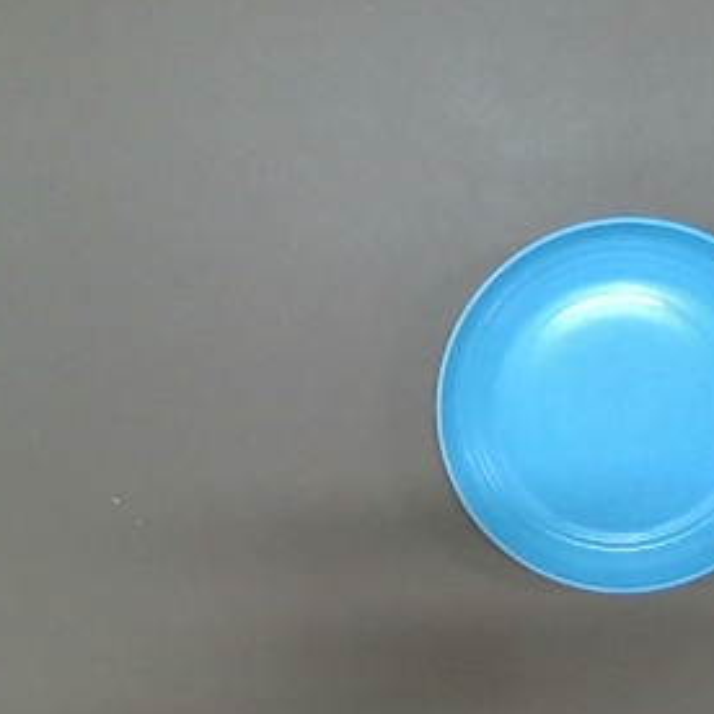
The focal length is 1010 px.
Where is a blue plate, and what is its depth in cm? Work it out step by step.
Location: (627, 404)
Opposite edges: (626, 218), (626, 593)
Apparent span = 593 - 218 = 375 px
Real span ≈ 19.7 cm
Depth = focal length × real span / apparent span = 1010 × 19.7 / 375 = 53.1 cm
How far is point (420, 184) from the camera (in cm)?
53.4
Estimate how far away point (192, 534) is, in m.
0.569
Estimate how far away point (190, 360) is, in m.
0.554
